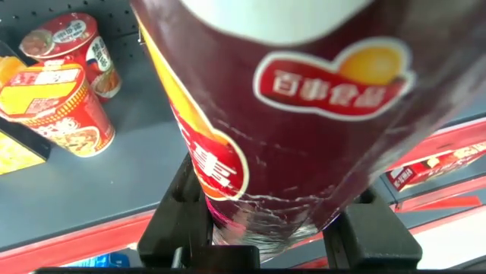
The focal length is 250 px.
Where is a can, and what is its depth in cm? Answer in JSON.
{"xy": [49, 102], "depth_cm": 27.5}
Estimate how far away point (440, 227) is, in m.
1.105
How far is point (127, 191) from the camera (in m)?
0.325
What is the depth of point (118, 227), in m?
0.302
